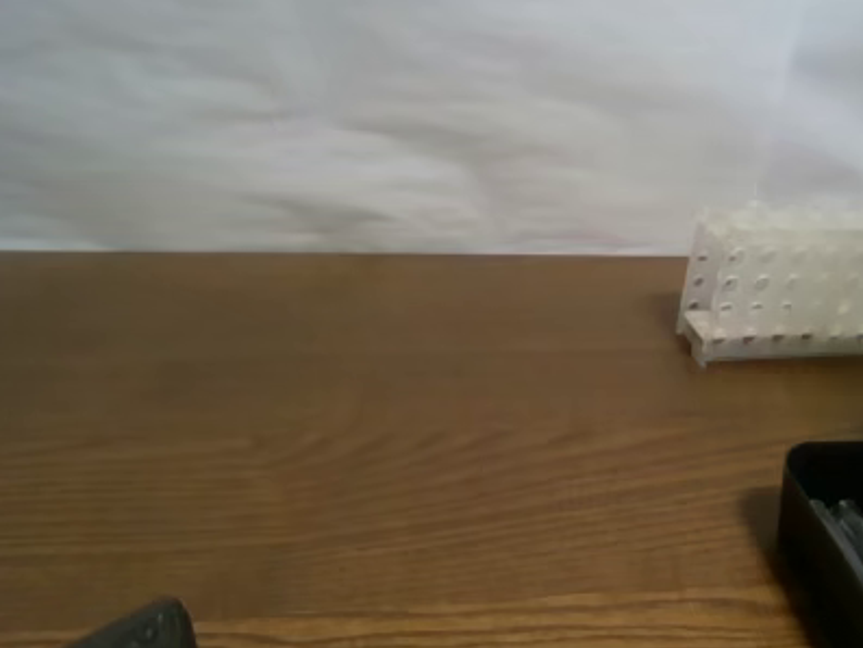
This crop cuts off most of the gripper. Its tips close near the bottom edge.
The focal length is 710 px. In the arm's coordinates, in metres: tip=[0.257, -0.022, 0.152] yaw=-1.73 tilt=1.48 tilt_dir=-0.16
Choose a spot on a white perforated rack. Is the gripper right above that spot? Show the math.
White perforated rack: at (816, 283)
Spot straight below the gripper: below the picture
Error right in the picture ≈ 0.178 m
Error up in the picture ≈ 0.366 m
Picture right, in the arm's axes = (cos(yaw), sin(yaw)) = (cos(-1.73), sin(-1.73)) = (-0.159, -0.987)
Picture up, in the arm's axes = (-sin(yaw), cos(yaw)) = (0.987, -0.159)
Move = error right × picture right + error up × picture up = 0.178 × (-0.159, -0.987) + 0.366 × (0.987, -0.159) = (0.333, -0.234) m
Target = tip + move = (0.257, -0.022) + (0.333, -0.234) = (0.590, -0.256) m
Length of the move = √(0.333² + (-0.234)²) = 0.407 m
Lined up (within 0.02 m)? 0.407 ≥ 0.02, so no
